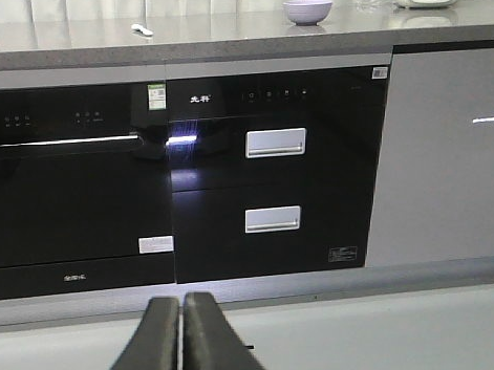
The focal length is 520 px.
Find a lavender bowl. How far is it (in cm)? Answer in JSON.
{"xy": [307, 11], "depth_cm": 149.5}
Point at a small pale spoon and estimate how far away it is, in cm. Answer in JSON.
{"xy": [140, 28], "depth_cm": 145.1}
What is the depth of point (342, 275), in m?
1.609
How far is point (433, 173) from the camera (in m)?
1.483
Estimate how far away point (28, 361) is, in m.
1.504
